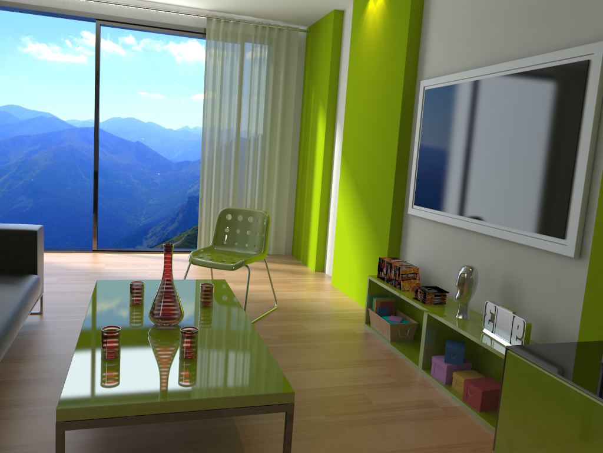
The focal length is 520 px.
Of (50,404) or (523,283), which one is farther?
(523,283)

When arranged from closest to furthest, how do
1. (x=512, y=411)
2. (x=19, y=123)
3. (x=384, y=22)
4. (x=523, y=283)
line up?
(x=512, y=411), (x=523, y=283), (x=384, y=22), (x=19, y=123)

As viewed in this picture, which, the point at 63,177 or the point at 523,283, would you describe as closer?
the point at 523,283

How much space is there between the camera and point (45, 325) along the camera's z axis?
339 centimetres

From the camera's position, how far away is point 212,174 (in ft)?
19.1

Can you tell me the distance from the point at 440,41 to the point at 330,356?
217 centimetres

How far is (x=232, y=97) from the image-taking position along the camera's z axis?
574 cm

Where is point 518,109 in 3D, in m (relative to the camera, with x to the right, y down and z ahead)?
(1.12, -0.60, 2.69)

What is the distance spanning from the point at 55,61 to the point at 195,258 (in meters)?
8.84

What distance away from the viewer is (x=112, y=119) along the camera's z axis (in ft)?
36.9

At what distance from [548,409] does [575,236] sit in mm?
942

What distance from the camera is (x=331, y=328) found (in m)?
3.72

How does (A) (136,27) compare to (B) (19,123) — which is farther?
(B) (19,123)

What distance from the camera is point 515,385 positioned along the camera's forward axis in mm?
1827

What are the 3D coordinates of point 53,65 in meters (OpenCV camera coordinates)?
(-5.06, -3.27, 10.65)

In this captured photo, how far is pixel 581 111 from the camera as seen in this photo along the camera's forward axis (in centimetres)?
231

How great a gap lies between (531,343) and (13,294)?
271 centimetres

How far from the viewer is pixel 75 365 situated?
202cm

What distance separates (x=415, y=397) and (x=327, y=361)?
594 millimetres

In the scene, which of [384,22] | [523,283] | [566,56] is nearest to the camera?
[566,56]

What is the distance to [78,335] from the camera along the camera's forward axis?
325 centimetres

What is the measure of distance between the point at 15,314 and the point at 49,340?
0.59m

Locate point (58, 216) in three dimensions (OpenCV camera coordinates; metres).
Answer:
(-5.19, -0.22, 11.12)
